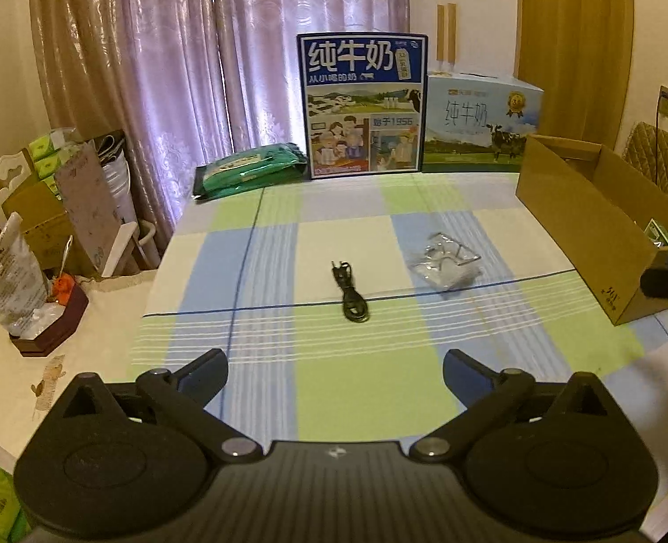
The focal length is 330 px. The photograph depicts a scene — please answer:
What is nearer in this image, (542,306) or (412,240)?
(542,306)

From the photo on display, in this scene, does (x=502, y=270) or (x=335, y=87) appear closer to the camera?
(x=502, y=270)

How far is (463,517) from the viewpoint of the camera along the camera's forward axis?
4.0 cm

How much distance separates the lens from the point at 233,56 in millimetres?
1133

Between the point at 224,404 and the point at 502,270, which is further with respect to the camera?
the point at 502,270

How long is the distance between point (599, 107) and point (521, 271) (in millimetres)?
771

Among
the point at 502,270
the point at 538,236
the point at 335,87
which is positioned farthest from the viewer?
the point at 335,87

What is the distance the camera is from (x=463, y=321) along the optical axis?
1.140ft

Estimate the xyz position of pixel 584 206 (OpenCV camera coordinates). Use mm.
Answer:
(348, -91, 359)

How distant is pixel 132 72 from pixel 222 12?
1.538 ft

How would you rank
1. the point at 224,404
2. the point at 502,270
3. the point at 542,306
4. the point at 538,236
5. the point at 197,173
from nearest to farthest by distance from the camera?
1. the point at 224,404
2. the point at 542,306
3. the point at 502,270
4. the point at 538,236
5. the point at 197,173

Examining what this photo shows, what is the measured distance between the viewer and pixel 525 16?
49.9 cm

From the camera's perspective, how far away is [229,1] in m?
0.970

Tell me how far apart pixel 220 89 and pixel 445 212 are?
119.6 centimetres

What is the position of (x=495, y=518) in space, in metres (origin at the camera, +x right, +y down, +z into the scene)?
(0.026, 0.040, 0.038)

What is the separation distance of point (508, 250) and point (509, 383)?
0.410 m

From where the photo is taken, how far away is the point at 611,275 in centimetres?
31.6

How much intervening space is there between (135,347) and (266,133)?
1295mm

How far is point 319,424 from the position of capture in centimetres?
26.8

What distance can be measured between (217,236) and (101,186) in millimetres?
922

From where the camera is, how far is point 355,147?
575mm

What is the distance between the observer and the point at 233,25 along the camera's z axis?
105.5cm

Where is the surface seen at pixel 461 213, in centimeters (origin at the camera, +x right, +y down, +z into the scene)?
(20.8, -9.4, 50.8)
